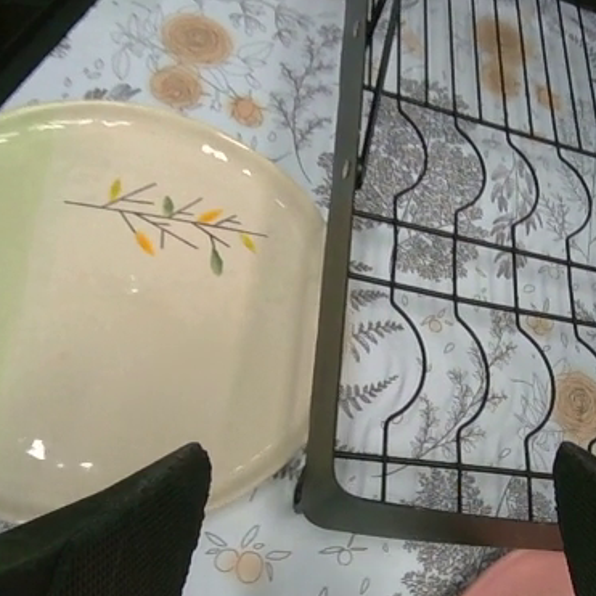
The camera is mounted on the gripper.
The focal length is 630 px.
To move the plate @ column 97, row 269 toward the middle of the image, do I slide it right or left?
right
Hooking the plate @ column 97, row 269 and towing it leftward across the picture would take it which way, toward the centre or away from the centre?
away from the centre
Moving the rack @ column 574, row 228 the least distance sideways to touch a side border, which border, left or right, would it touch?
right
